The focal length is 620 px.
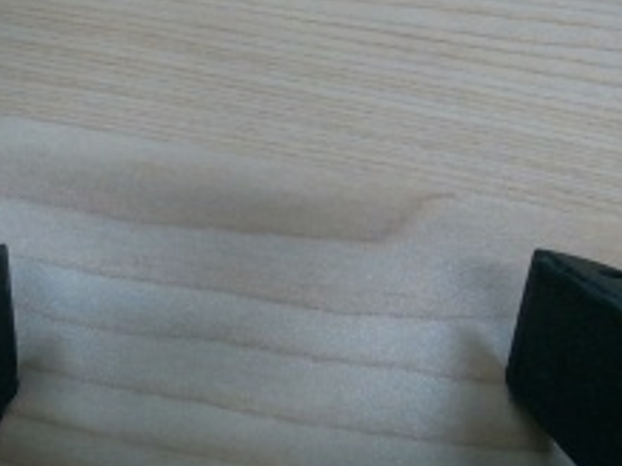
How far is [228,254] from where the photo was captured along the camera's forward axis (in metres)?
0.11

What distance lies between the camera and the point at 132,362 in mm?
98

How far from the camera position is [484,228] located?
12.1cm

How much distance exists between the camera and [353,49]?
0.454 feet

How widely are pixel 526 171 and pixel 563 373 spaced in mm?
52

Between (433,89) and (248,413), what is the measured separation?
0.08m

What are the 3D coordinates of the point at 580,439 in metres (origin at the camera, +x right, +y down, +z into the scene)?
(0.033, 0.026, 0.084)

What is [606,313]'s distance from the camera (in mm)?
80

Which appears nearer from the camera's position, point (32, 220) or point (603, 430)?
point (603, 430)

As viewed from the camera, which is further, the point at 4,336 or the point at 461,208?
the point at 461,208

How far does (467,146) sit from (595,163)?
25mm

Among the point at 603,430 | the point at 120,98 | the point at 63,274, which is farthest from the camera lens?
the point at 120,98

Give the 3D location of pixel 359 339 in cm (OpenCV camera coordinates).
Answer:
(0.8, 1.8, 10.6)

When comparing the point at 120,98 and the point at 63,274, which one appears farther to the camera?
the point at 120,98

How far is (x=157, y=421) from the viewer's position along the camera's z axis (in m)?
0.09

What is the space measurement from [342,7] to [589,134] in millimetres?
58

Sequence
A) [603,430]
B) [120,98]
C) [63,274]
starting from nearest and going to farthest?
[603,430] → [63,274] → [120,98]

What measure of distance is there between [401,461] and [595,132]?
3.12 inches

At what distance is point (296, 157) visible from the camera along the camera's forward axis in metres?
0.12

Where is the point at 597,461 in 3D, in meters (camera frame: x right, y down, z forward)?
(0.034, 0.028, 0.081)

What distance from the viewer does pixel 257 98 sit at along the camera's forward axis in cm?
12.8

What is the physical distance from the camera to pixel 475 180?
0.13 metres

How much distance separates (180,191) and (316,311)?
0.111 feet
